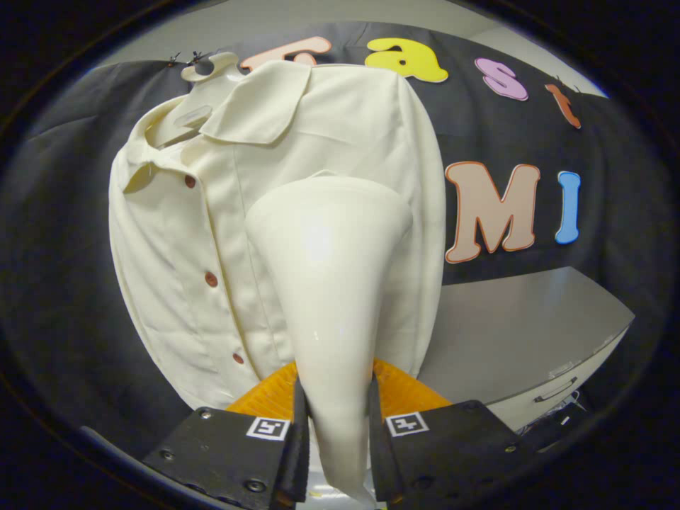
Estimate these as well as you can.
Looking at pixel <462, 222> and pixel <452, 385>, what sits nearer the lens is pixel <452, 385>.
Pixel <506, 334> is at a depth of 24.4cm.
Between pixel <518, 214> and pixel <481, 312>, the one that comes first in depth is pixel <481, 312>.
